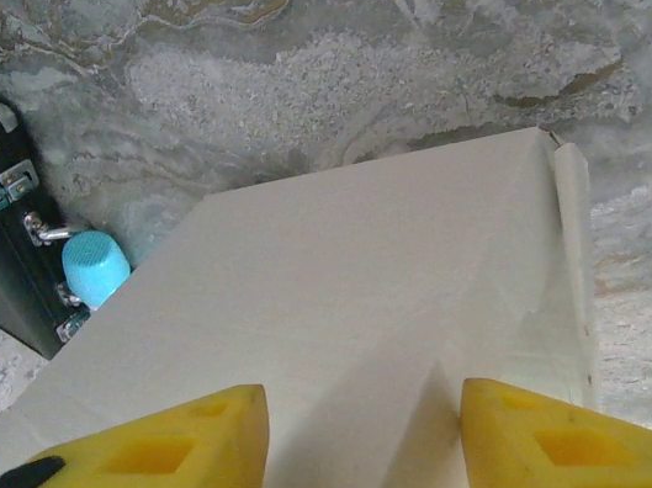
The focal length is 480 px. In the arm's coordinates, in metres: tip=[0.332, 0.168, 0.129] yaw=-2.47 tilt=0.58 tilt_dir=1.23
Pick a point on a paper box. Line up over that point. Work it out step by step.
Paper box: at (359, 288)
Where the gripper would land: (364, 404)
Offset right in the image ≈ -0.018 m
Offset up in the image ≈ -0.008 m (measured in the arm's xy plane; from this camera angle, the point appears above the landing spot)
Image right, in the arm's axes = (cos(yaw), sin(yaw)) = (cos(-2.47), sin(-2.47)) = (-0.783, -0.622)
Image up, in the arm's axes = (-sin(yaw), cos(yaw)) = (0.622, -0.783)
Move = offset right × image right + offset up × image up = -0.018 × (-0.783, -0.622) + (-0.008) × (0.622, -0.783) = (0.009, 0.017) m
Target = tip + move = (0.332, 0.168) + (0.009, 0.017) = (0.341, 0.185) m
Length of the move = √(0.009² + 0.017²) = 0.019 m
Already lined up (within 0.02 m)? 0.019 < 0.02, so yes
